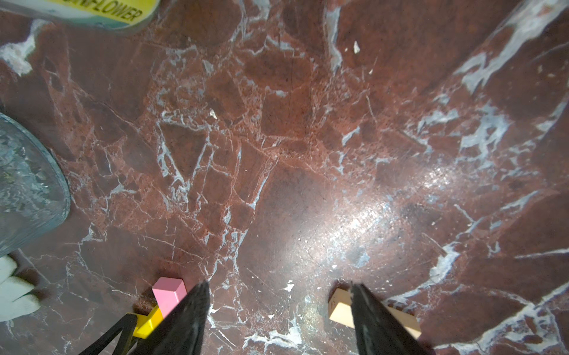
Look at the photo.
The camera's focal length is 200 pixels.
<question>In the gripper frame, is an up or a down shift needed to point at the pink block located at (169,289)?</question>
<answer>To aim directly at the pink block located at (169,289), the end effector must shift, in its own frame, down.</answer>
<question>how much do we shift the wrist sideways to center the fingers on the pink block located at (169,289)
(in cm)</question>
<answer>For the pink block located at (169,289): 12.4 centimeters left.</answer>
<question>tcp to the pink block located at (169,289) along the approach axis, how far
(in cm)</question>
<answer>I'd say 8.3 centimeters.</answer>
